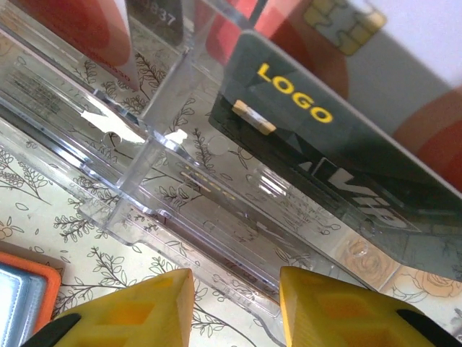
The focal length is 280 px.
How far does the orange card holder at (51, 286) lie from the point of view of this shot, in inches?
I'd say 5.4 inches.

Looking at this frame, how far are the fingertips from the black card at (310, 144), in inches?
That's about 2.1 inches.

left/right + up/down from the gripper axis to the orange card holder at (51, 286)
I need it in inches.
You'd move 3.6 inches left and 1.5 inches down.

